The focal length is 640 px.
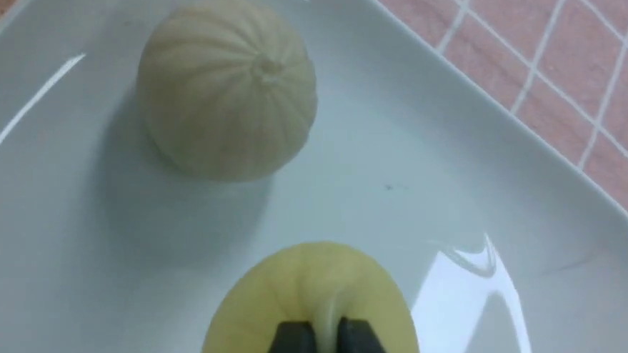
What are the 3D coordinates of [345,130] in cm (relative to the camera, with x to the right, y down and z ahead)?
(1.1, -1.6, 22.0)

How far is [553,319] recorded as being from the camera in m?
0.245

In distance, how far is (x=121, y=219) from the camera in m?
0.180

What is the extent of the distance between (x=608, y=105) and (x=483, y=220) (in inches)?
3.68

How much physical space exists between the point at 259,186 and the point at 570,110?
14.8 centimetres

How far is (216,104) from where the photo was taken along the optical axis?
0.162m

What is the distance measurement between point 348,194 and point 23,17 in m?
0.110

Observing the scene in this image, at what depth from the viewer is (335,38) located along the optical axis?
0.218m

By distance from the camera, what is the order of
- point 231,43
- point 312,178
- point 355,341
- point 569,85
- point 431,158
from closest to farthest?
point 355,341 → point 231,43 → point 312,178 → point 431,158 → point 569,85

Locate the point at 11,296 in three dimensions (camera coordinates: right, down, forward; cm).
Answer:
(-7.8, 3.1, 16.3)

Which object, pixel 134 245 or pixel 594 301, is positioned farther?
pixel 594 301

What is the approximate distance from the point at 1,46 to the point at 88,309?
0.234ft

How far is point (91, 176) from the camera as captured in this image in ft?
0.583

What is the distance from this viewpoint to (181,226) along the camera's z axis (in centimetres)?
18.8

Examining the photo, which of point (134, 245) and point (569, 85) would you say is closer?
point (134, 245)

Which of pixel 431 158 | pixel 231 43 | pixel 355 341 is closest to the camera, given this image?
pixel 355 341

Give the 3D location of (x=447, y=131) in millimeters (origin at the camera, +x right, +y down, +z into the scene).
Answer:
(48, -16, 235)

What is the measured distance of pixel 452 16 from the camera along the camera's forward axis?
25.8cm

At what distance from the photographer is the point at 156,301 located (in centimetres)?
18.1

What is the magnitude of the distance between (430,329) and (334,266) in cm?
11.3

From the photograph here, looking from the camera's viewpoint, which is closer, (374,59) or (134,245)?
(134,245)

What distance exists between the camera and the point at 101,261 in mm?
175

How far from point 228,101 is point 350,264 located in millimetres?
61
